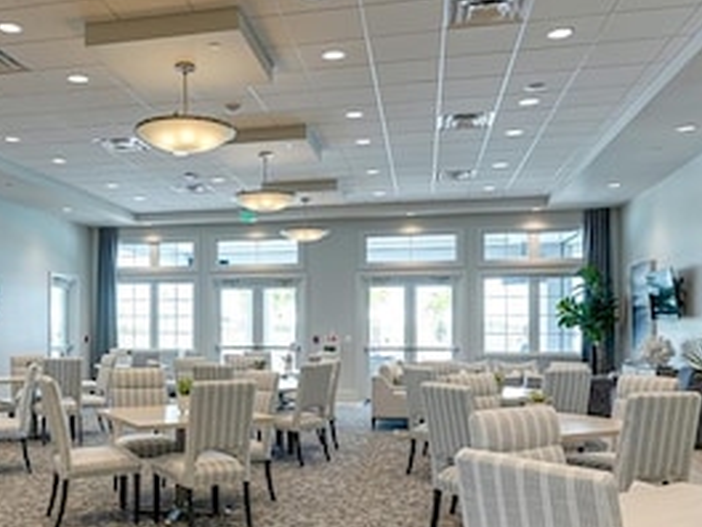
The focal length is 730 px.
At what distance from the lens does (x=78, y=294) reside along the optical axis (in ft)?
44.4

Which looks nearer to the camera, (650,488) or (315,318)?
(650,488)

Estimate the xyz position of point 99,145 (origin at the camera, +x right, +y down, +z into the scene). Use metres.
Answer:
(-3.00, -1.39, 8.44)

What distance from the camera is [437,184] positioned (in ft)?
38.4

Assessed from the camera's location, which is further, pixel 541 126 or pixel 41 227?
pixel 41 227

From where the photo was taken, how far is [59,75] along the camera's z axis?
608 centimetres

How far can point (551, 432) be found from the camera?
130 inches

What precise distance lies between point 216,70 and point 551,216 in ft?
29.4

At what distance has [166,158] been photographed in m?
9.10

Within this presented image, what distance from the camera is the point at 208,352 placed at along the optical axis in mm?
13935

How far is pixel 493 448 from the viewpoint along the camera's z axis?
303 centimetres

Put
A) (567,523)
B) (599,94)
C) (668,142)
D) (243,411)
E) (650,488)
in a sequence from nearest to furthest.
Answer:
(567,523) < (650,488) < (243,411) < (599,94) < (668,142)

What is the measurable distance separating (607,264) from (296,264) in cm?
531

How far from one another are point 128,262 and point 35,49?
30.3 ft

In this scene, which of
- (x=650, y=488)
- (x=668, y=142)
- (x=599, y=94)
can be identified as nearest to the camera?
(x=650, y=488)

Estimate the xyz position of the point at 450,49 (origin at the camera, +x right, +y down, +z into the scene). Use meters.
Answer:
(0.71, -1.62, 5.99)

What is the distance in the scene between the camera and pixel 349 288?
44.9ft

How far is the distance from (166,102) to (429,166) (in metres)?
4.44

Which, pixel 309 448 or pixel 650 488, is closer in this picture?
pixel 650 488

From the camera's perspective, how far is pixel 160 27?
5.03 metres

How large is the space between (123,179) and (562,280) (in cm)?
776

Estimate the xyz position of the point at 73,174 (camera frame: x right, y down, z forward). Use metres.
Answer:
(-3.95, -1.26, 9.98)

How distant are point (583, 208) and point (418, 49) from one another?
319 inches
